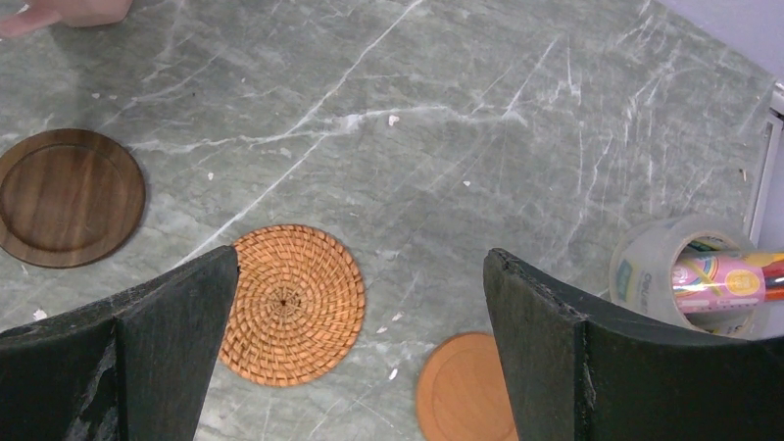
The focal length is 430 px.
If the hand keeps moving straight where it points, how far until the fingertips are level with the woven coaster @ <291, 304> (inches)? 2.0 in
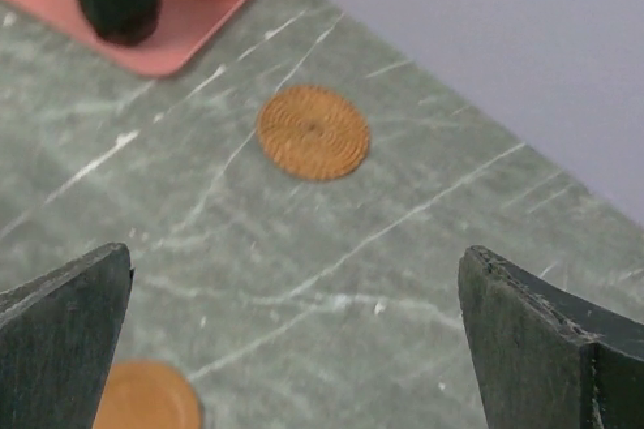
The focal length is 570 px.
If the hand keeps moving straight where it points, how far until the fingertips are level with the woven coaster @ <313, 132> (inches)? 11.9 in
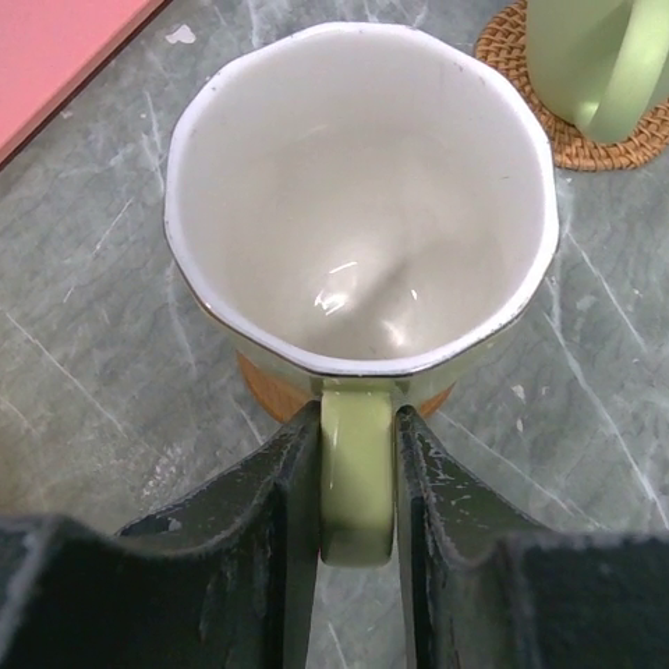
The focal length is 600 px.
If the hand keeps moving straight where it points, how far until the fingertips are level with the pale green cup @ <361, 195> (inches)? 2.2 in
